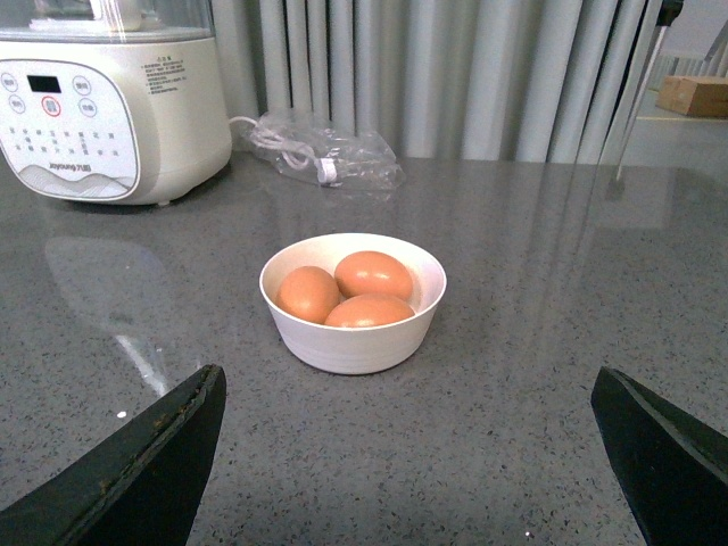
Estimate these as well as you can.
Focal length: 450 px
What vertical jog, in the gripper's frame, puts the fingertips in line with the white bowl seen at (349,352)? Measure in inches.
Down 3.7 inches.
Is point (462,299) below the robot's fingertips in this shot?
No.
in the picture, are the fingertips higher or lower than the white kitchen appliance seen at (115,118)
Lower.
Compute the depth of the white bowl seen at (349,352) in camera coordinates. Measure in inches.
Roughly 10.1 inches.
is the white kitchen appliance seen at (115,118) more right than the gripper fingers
No.
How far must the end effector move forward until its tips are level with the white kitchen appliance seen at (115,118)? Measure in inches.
Roughly 14.4 inches.
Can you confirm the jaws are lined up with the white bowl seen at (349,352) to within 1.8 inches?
No.
